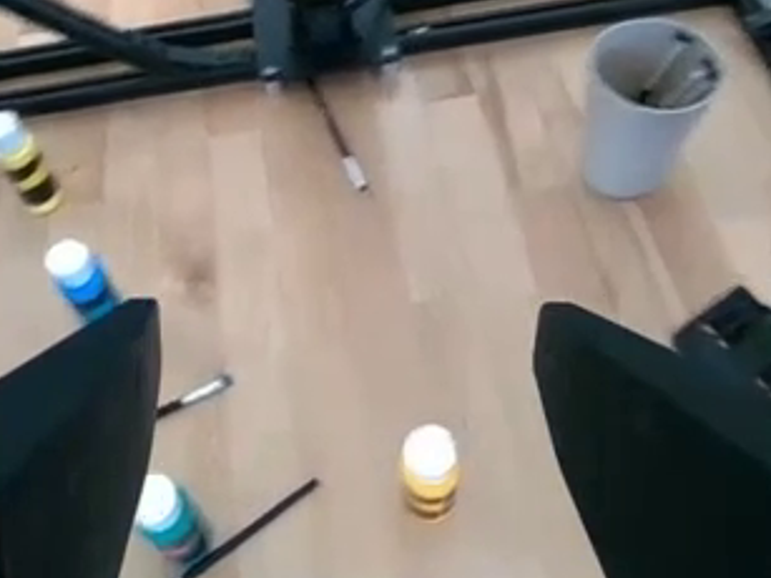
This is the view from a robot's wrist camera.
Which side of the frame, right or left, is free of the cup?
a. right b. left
b
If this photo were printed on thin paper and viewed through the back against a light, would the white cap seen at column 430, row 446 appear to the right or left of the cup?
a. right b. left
a
